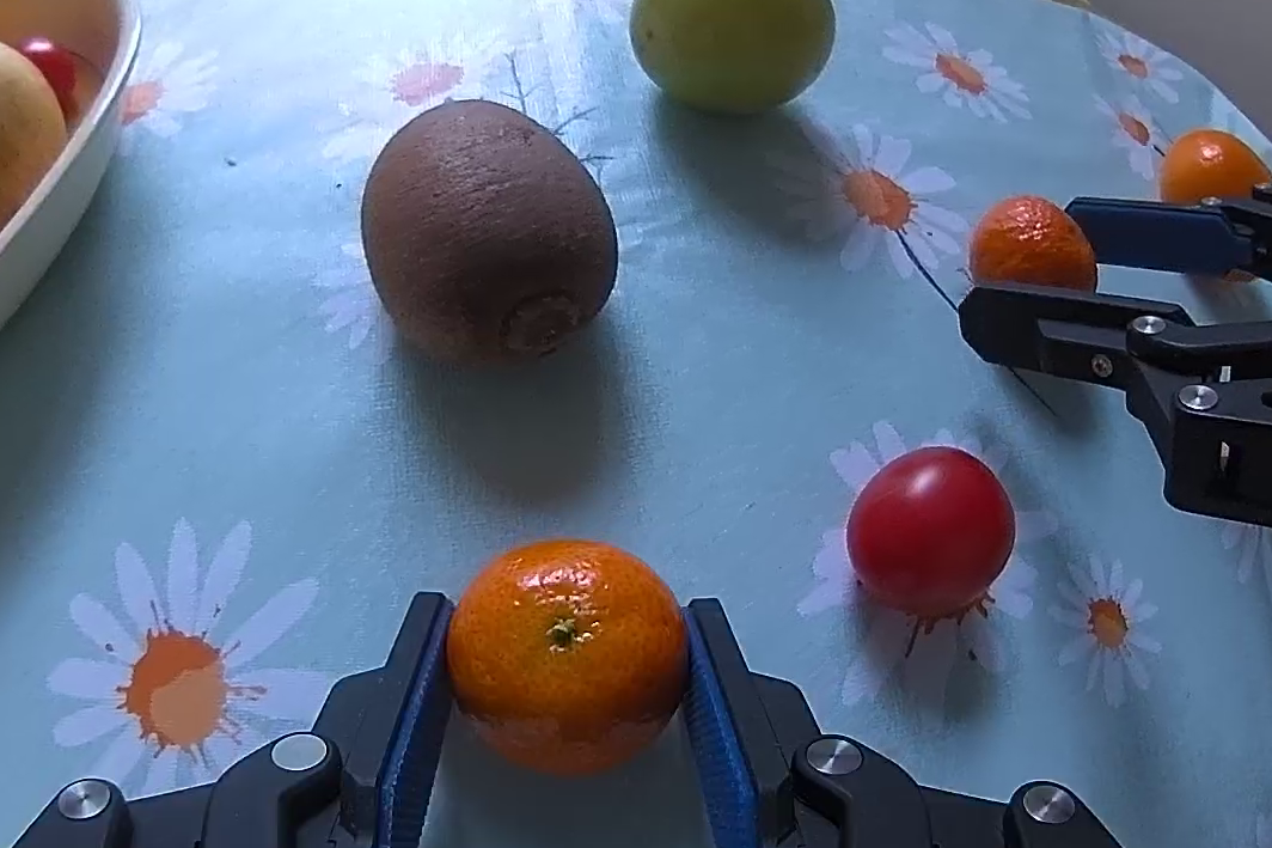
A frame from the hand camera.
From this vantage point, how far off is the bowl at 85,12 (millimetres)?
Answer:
177 millimetres
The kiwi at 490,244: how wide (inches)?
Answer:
1.9 inches
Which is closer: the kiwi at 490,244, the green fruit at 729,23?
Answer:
The kiwi
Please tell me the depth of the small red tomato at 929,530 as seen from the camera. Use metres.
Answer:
0.118 metres
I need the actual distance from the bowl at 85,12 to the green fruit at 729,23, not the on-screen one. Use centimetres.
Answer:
20.5 centimetres
